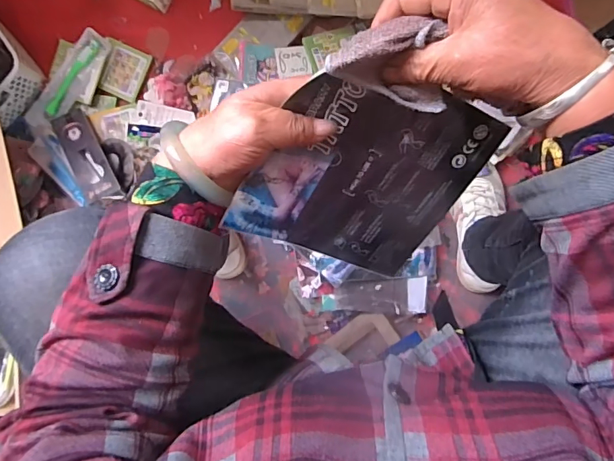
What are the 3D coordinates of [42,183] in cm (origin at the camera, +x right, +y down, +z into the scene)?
(-47.4, -8.3, 81.1)

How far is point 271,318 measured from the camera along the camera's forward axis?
2.693 feet

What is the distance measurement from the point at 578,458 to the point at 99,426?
0.274m

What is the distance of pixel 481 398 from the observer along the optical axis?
28.8cm

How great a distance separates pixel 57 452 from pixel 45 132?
0.704 metres

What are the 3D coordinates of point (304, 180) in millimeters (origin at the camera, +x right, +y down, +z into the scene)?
(-2, -38, 345)

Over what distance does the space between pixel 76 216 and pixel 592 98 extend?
387mm

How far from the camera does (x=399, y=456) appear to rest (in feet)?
0.825

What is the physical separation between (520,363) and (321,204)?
0.226 metres

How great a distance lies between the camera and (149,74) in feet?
2.687

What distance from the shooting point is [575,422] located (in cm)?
26.7

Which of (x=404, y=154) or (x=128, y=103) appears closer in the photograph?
(x=404, y=154)

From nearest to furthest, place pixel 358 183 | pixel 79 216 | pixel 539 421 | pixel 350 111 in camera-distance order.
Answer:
pixel 539 421
pixel 350 111
pixel 358 183
pixel 79 216

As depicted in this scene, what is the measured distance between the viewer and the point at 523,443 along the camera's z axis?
249mm

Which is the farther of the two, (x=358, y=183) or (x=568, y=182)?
(x=358, y=183)

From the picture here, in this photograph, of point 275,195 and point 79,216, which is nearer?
point 275,195

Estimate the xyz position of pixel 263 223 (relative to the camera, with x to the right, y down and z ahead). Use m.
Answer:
(-0.034, -0.005, 0.352)

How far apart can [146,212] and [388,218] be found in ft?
0.616

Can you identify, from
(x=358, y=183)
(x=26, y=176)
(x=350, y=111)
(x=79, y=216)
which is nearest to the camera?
(x=350, y=111)

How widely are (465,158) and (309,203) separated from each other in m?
0.124

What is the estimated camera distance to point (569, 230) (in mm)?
282

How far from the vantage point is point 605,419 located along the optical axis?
0.283 meters

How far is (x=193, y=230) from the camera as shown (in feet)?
1.045
